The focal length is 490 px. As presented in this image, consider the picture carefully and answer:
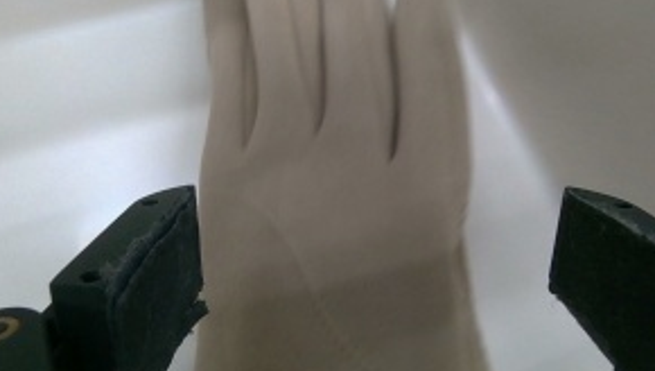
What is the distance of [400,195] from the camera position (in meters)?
0.175

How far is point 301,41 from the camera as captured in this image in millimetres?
189

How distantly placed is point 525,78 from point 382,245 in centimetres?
8.5

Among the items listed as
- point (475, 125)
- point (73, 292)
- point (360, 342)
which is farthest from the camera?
point (475, 125)

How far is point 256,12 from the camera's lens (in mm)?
189

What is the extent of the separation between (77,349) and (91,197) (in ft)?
0.382

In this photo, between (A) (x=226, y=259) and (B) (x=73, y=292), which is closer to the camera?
(B) (x=73, y=292)

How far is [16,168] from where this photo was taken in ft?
0.568

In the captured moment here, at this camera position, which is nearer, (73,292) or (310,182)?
(73,292)

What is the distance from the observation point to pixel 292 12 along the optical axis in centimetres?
19.1

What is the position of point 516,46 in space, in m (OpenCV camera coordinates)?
(0.072, -0.053, 0.186)

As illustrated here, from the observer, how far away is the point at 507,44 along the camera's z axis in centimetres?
18.9

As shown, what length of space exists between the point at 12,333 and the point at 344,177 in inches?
4.90

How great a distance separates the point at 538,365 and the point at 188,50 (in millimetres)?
170

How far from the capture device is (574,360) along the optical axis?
0.530ft

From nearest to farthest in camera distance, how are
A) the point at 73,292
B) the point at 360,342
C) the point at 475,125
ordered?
the point at 73,292
the point at 360,342
the point at 475,125

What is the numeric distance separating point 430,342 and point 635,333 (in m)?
0.087

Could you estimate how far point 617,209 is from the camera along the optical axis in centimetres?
8.5

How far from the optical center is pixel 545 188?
18.1cm

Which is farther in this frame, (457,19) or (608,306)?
(457,19)

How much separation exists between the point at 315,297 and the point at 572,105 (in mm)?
112

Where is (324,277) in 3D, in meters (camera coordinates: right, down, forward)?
(-0.001, 0.031, 0.165)

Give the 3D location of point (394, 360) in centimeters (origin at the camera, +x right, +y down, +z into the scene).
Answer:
(2.1, 5.6, 15.5)
